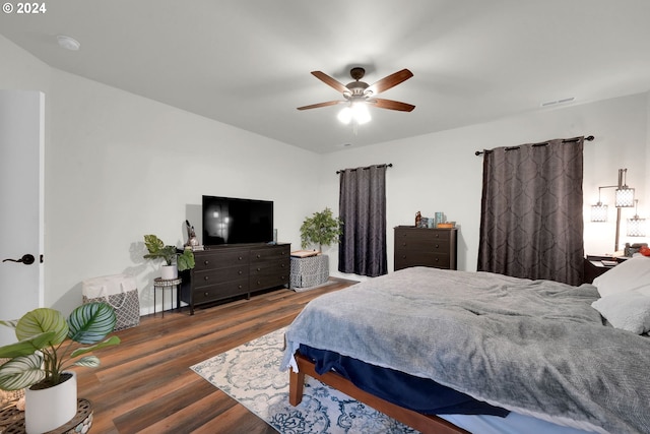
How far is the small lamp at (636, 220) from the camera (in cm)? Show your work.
Edge pixels: (636, 199), (634, 237)
Actual size ≈ 40.6 cm
Size in pixels = √((636 - 634)² + (237 - 199)²) = 38 px
Focal length ≈ 270 px
Distance from the camera = focal length · actual size / size in pixels = 270 · 40.6 / 38 = 288.5 cm
